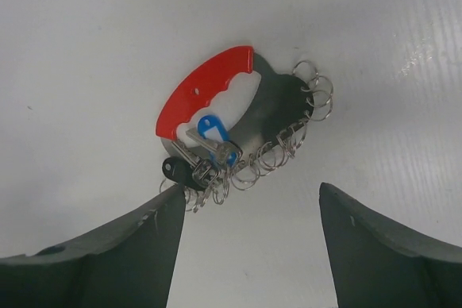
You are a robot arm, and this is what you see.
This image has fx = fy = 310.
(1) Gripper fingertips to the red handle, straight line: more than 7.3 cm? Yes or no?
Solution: Yes
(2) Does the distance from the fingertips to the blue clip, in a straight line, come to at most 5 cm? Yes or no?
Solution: No
